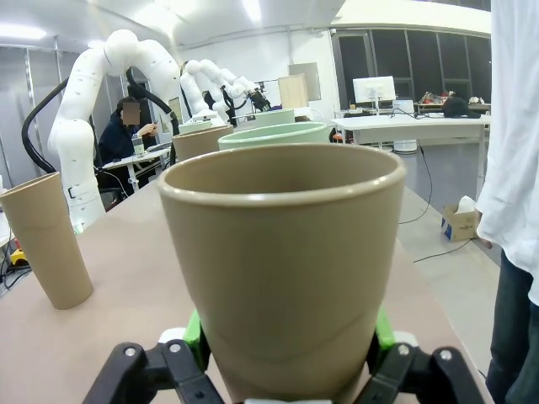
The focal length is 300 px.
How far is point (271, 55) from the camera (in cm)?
528.2
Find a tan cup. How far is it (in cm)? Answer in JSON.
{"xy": [200, 142], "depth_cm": 37.3}
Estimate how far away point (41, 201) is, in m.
0.26
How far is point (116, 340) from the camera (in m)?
0.25
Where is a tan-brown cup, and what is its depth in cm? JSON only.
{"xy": [283, 229], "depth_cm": 5.9}
